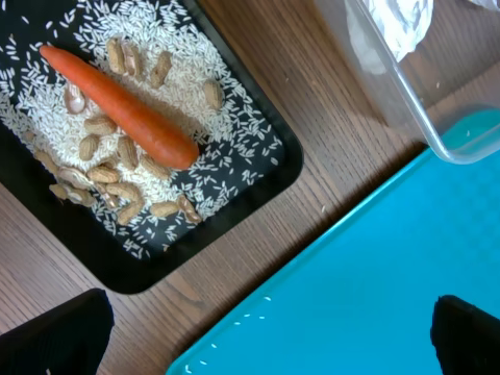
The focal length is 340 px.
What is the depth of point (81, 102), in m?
0.26
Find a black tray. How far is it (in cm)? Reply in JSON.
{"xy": [127, 274], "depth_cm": 28.4}
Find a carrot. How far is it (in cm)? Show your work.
Position in the image: (152, 130)
Edge pixels: (63, 50), (190, 164)
Size in the image = sqrt((190 - 63)**2 + (164 - 50)**2) = 171 px
True size ~ 12.3 cm
Distance = focal length * true size / size in the image = 340 * 12.3 / 171 = 24.5 cm
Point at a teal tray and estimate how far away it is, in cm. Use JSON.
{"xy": [481, 232], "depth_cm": 31.0}
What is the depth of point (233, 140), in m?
0.28
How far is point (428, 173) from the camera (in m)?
0.29
